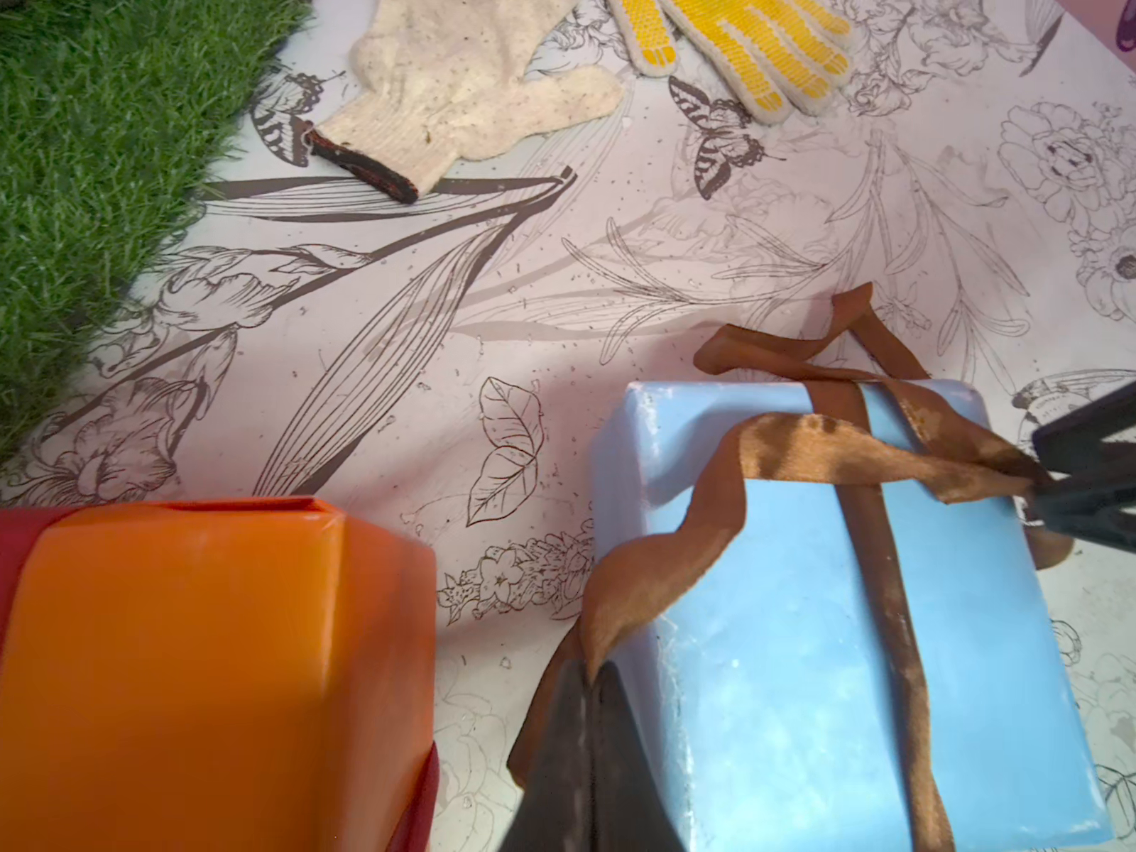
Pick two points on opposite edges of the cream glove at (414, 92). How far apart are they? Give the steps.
Real size: about 15.6 cm
Edge pixels: (309, 140), (548, 33)
Apparent size = sqrt((548 - 309)^2 + (140 - 33)^2) = 262 px
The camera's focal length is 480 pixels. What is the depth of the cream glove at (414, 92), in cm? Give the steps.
Depth = focal length * real size / apparent size = 480 * 15.6 / 262 = 28.6 cm
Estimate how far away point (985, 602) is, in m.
0.14
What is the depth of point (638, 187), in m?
0.28
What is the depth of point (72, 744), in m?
0.08
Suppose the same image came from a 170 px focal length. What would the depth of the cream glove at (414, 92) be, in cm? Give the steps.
Depth = focal length * real size / apparent size = 170 * 15.6 / 262 = 10.1 cm
